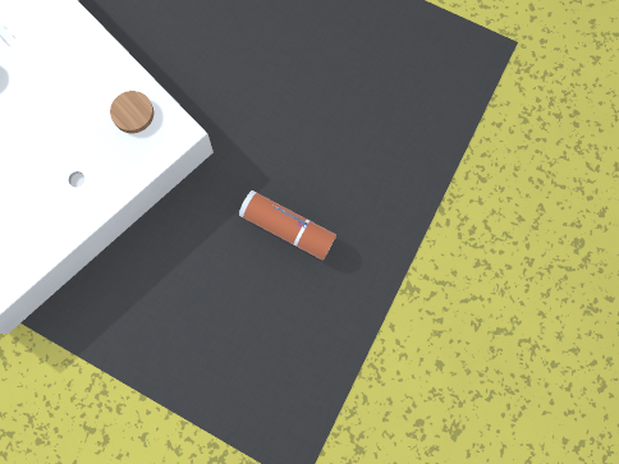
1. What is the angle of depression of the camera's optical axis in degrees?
79
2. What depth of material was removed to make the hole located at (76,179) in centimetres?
0.5
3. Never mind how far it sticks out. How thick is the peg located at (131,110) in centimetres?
3.0
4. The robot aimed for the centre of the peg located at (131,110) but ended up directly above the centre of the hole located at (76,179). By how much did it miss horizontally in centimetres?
6.1
